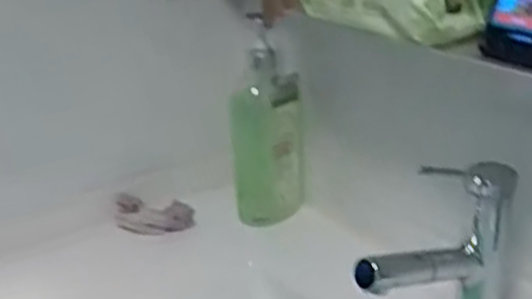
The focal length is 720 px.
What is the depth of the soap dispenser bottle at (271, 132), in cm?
96.7
